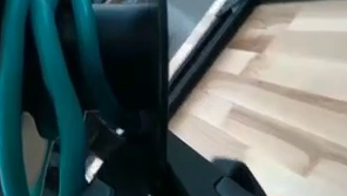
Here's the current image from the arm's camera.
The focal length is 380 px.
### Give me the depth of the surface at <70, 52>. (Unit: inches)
About 3.7 inches.

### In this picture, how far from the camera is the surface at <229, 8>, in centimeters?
About 73.8 centimeters.

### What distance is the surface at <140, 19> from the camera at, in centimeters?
About 10.0 centimeters.

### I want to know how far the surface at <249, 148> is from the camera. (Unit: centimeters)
About 48.5 centimeters.

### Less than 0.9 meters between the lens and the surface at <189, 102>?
Yes.

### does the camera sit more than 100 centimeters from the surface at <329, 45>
No.

